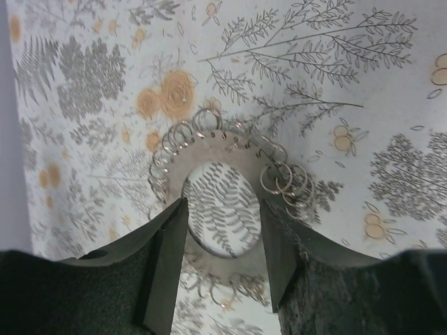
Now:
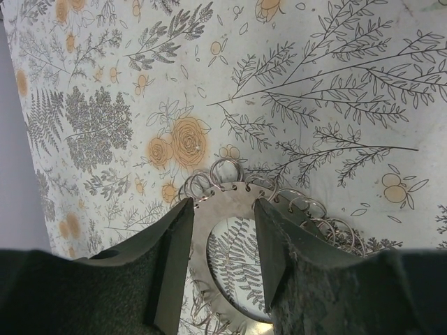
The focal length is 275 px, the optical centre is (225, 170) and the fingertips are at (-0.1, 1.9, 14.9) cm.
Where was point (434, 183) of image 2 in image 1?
[372, 134]
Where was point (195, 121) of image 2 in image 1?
[184, 75]
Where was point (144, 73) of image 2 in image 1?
[143, 28]
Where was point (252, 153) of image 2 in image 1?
[231, 106]
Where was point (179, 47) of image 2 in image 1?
[178, 5]
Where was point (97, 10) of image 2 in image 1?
out of view
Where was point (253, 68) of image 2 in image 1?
[241, 29]
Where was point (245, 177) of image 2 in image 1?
[223, 126]
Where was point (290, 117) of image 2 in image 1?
[267, 75]
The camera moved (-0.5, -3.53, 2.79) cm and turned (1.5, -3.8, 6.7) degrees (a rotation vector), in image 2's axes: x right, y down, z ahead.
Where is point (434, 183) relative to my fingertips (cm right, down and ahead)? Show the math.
Match in image 1: (372, 134)
Lens distortion: small
Corrected for the turn = (372, 134) rotated by (-1.5, 3.8, -6.7) degrees = (391, 121)
Disparity in y = 121 - 183 = -62 px
Pixels from centre = 121 - 170 = -49 px
Depth = (focal length * move down - pixels from centre * move ahead) / disparity = (275 * (-3.53) - (-49) * 2.79) / (-62) = (-970.75 - (-136.71)) / (-62) = -834.04 / (-62) = 13.5 cm
Right of the camera = (x - centre x) * depth / focal length = (434 - 225) * 13.5 / 275 = 10.3 cm
Down from the camera = (y - centre y) * depth / focal length = (183 - 170) * 13.5 / 275 = 0.6 cm
Offset = (right, down, depth) - fingertips = (10.3, 0.6, 13.5) - (-0.1, 1.9, 14.9) = (10.4, -1.3, -1.4) cm
Would closing now pinch that exact spot? no
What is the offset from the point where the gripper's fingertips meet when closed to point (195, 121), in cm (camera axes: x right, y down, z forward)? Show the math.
Match in image 1: (184, 75)
Lens distortion: small
Corrected for the turn = (184, 75) rotated by (-1.5, 3.8, -6.7) degrees = (193, 88)
Disparity in y = 88 - 121 = -33 px
Pixels from centre = 88 - 170 = -82 px
Depth = (focal length * move down - pixels from centre * move ahead) / disparity = (275 * (-3.53) - (-82) * 2.79) / (-33) = (-970.75 - (-228.78)) / (-33) = -741.97 / (-33) = 22.5 cm
Right of the camera = (x - centre x) * depth / focal length = (195 - 225) * 22.5 / 275 = -2.5 cm
Down from the camera = (y - centre y) * depth / focal length = (121 - 170) * 22.5 / 275 = -4.0 cm
Offset = (right, down, depth) - fingertips = (-2.5, -4.0, 22.5) - (-0.1, 1.9, 14.9) = (-2.4, -5.9, 7.6) cm
Would closing now pinch that exact spot? no
